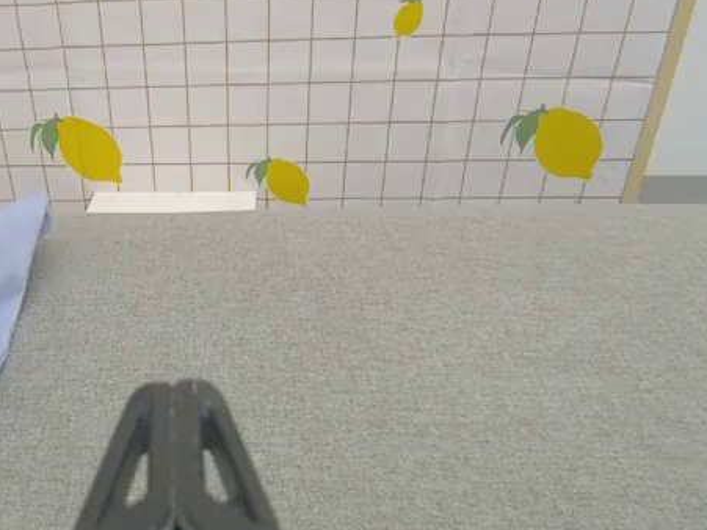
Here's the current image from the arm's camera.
How far is the surface at (674,502) located from the surface at (469,41)? Use cm. Reply in plain English. Answer: The distance separating the surface at (674,502) and the surface at (469,41) is roughly 74.0 cm.
How far is the surface at (82,322) located from the surface at (395,22)? Use cm. Reply in plain English. Answer: The distance separating the surface at (82,322) and the surface at (395,22) is roughly 66.6 cm.
How far is the surface at (630,328) located from the surface at (76,11)? Use cm. Reply in plain English. Answer: The distance separating the surface at (630,328) and the surface at (76,11) is roughly 73.3 cm.
closer one? the surface at (414,268) / the surface at (76,11)
Reply in plain English. Answer: Between the surface at (414,268) and the surface at (76,11), the lens is nearest to the surface at (414,268).
How far away from the viewer does the surface at (630,328) sit? Use cm. Reply in plain English. Answer: The z-distance from the camera to the surface at (630,328) is 39.3 cm.
